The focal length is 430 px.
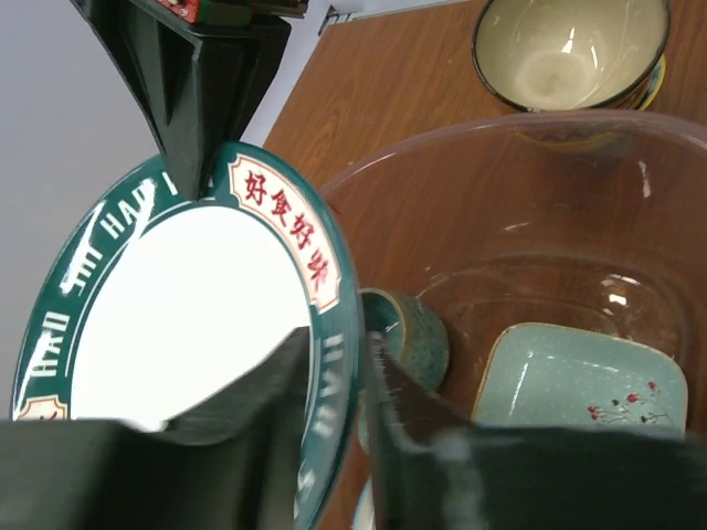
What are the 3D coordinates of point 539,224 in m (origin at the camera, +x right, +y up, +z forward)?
(0.167, 0.041, 0.400)

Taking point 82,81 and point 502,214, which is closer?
point 502,214

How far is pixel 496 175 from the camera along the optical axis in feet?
1.473

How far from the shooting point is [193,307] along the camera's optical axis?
20.5 centimetres

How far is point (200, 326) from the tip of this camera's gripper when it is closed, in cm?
8.6

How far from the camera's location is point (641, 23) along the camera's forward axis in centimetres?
29.9

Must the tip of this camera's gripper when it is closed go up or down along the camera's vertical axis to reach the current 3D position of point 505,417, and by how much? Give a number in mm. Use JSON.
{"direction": "down", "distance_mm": 93}

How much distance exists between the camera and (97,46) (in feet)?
1.893

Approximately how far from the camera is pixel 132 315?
0.221m

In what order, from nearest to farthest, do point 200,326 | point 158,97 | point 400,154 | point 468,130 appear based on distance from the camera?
point 158,97 → point 200,326 → point 468,130 → point 400,154

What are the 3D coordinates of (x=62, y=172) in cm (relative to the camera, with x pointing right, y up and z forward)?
(-41.0, 13.2, 58.5)

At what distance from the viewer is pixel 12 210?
1.829 ft

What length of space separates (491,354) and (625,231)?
15.2 cm

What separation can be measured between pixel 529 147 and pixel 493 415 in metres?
0.269

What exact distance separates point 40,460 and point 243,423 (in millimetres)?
42

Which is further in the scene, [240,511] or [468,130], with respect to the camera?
[468,130]

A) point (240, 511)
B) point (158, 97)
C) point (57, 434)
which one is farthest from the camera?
point (158, 97)

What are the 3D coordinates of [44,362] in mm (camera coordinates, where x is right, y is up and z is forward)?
(-165, -49, 222)

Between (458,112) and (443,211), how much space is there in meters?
0.133

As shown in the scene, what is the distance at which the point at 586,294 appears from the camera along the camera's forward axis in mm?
355

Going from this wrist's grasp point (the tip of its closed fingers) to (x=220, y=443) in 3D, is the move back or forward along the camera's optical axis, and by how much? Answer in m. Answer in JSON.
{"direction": "back", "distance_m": 0.095}

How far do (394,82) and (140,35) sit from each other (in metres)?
0.480

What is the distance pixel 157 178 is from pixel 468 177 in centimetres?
34.1

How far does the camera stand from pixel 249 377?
0.099 metres

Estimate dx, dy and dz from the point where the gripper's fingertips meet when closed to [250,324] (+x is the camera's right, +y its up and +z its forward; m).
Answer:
(-0.040, 0.000, 0.040)

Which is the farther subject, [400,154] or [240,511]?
[400,154]

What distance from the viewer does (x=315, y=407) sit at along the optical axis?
0.139 metres
